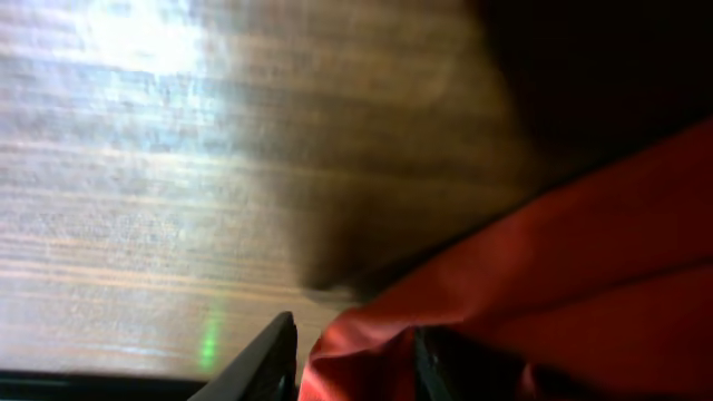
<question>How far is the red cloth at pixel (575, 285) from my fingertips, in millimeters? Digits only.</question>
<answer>54</answer>
